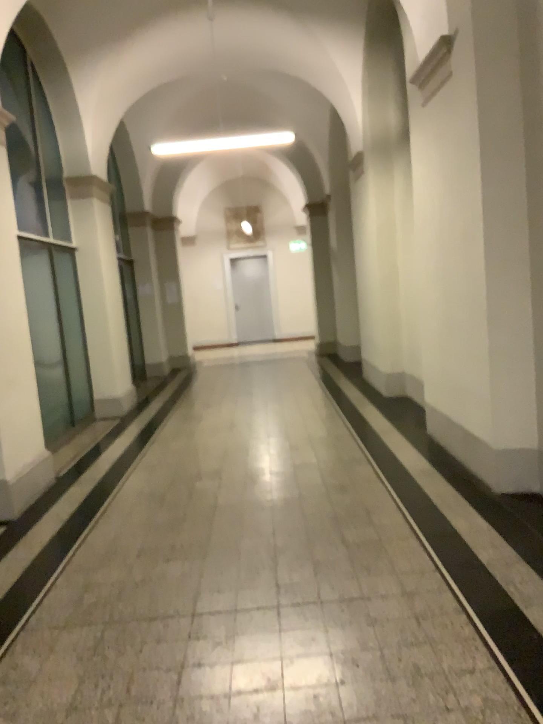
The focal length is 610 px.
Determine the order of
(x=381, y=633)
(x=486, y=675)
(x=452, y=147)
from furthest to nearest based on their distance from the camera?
(x=452, y=147) > (x=381, y=633) > (x=486, y=675)

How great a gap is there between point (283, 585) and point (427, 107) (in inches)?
145

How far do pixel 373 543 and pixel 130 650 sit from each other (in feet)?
4.74

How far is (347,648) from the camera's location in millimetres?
2477

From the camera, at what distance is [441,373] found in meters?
4.94

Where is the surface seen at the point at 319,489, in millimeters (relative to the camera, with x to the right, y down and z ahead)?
(354, 972, 4379)

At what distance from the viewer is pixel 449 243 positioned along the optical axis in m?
4.47

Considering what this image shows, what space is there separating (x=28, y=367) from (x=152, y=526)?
5.79ft

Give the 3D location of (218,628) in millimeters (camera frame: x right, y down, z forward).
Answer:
(-233, 1215, 2703)

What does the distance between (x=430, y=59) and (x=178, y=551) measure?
12.6 ft

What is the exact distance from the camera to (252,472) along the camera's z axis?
4.90 meters

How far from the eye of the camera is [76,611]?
2980mm

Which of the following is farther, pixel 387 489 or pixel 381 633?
pixel 387 489

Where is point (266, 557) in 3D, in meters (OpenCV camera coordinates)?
(-0.02, 1.12, 3.35)

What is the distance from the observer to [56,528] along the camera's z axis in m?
4.07

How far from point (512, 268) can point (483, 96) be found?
42.1 inches

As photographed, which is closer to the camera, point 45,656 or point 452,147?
point 45,656

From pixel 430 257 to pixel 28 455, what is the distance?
356 cm

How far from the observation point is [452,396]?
4.73 metres

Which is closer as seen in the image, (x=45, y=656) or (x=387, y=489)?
(x=45, y=656)

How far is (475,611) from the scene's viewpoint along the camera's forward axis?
2637 mm

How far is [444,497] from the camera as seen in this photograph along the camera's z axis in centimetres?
399

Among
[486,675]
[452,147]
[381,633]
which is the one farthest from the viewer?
[452,147]
